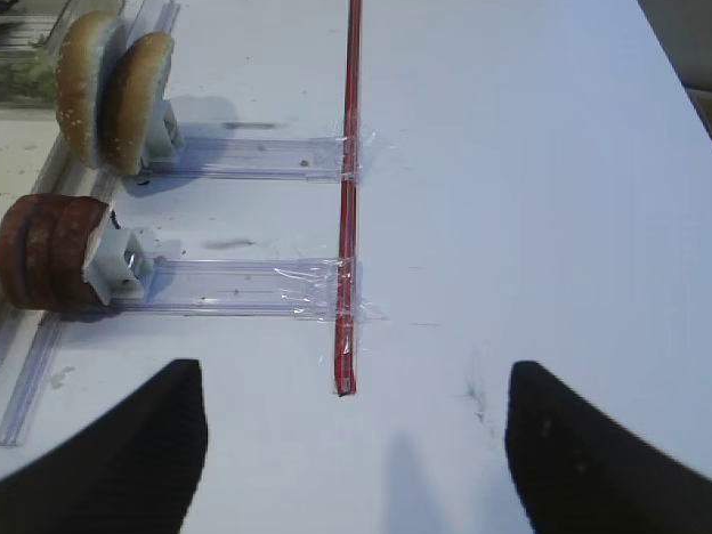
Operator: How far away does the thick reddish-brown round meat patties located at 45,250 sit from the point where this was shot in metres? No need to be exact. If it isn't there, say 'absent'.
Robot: About 0.28 m.
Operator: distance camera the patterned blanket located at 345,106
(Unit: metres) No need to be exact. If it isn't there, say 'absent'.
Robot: absent
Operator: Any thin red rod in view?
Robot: Yes.
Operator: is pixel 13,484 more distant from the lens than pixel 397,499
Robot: No.
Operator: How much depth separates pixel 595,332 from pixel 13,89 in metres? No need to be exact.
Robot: About 0.08 m.
